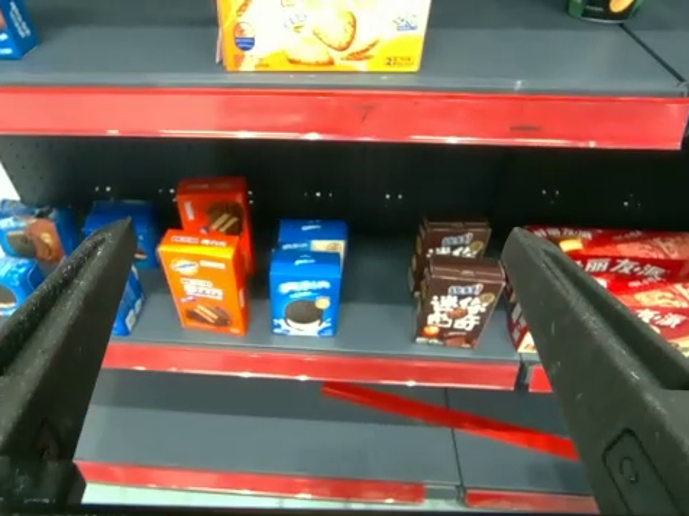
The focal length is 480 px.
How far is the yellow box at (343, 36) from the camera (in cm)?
39.3
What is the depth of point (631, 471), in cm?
7.9
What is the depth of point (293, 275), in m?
0.632
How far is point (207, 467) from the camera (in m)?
0.983
